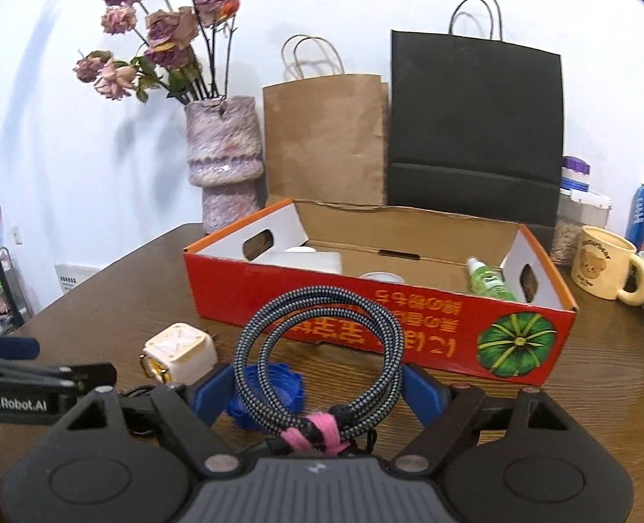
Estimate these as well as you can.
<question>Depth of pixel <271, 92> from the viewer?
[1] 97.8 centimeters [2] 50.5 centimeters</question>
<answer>[2]</answer>
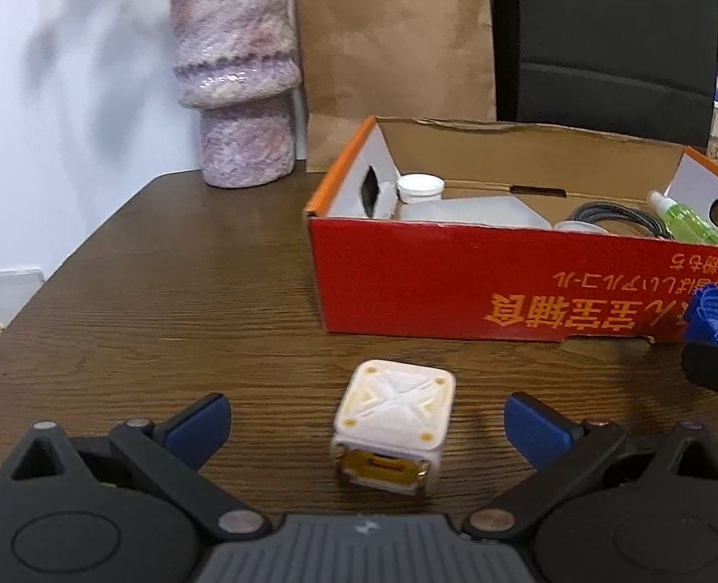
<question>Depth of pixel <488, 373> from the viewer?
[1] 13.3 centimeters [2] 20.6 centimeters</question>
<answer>[2]</answer>
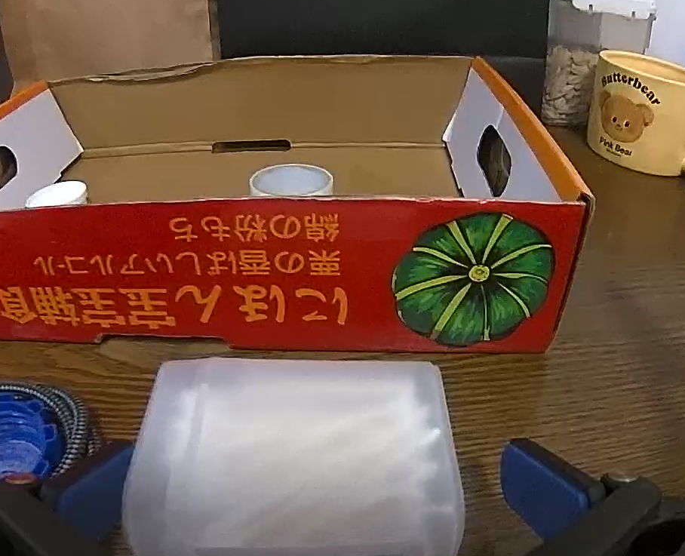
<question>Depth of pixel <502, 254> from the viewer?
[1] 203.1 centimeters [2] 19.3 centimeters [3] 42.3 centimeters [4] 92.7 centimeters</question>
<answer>[2]</answer>
